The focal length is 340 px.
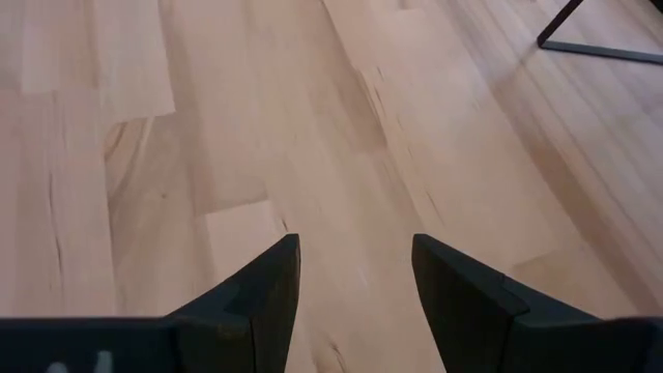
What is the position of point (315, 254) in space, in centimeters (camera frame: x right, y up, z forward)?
(-0.9, -3.9, 20.2)

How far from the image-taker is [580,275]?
22.4 centimetres

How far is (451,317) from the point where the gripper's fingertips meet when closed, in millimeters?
36

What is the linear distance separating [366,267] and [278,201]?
0.068 m

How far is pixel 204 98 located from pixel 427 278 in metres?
0.204

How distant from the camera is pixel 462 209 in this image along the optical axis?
0.758 feet

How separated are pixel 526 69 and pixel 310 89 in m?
0.201

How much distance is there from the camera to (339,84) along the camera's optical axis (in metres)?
0.261

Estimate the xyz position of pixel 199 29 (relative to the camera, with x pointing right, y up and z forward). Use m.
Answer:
(-0.102, 0.125, 0.264)

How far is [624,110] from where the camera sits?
0.300 meters

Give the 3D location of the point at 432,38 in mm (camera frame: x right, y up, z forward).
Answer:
(91, 134, 301)

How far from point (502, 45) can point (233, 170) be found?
0.889ft

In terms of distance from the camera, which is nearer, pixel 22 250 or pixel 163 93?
pixel 22 250

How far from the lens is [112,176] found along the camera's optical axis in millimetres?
204

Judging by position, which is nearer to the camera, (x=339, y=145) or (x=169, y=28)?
(x=339, y=145)

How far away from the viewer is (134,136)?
0.712 feet

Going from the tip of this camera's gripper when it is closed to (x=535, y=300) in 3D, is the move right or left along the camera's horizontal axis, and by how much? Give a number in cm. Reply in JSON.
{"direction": "right", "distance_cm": 2.9}

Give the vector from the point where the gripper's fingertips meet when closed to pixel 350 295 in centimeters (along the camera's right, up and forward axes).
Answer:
(0.1, -4.3, 8.6)

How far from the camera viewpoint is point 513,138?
0.266 m

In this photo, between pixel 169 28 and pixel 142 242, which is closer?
pixel 142 242

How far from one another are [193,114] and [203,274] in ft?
0.359

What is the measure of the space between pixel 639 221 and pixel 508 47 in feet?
0.591

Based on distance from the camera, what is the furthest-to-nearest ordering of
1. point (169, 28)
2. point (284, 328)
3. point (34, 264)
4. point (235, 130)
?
point (169, 28)
point (235, 130)
point (34, 264)
point (284, 328)

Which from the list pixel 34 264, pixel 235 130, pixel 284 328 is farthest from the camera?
pixel 235 130

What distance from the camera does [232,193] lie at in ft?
0.692

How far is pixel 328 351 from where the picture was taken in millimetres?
181

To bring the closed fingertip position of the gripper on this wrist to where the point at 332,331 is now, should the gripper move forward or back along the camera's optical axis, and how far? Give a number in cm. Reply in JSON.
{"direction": "forward", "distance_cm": 7.7}
